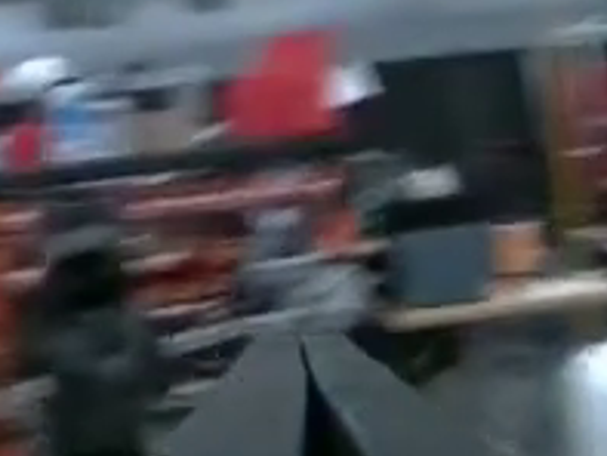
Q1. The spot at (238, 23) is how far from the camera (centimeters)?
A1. 393.8 cm

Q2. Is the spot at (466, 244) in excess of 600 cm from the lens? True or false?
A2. False

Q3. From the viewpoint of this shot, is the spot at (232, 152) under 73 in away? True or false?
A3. False

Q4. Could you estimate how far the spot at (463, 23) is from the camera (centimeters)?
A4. 411.0 cm

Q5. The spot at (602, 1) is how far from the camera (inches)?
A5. 166.1 in

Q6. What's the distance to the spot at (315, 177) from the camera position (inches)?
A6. 94.9 in

